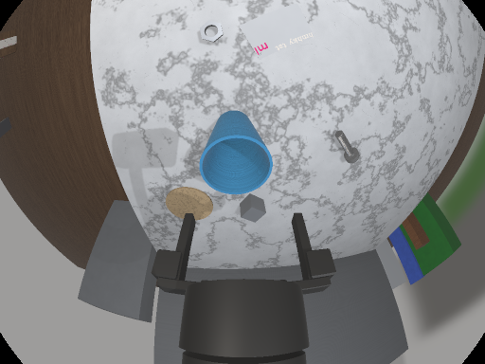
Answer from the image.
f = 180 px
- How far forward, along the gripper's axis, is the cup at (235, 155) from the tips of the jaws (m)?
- 0.13 m
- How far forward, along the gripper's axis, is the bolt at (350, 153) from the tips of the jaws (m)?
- 0.16 m
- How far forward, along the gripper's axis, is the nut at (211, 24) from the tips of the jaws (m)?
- 0.15 m
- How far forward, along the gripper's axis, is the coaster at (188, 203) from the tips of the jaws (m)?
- 0.17 m
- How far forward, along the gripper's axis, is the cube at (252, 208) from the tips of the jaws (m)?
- 0.14 m
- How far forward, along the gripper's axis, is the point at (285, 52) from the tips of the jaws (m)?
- 0.17 m
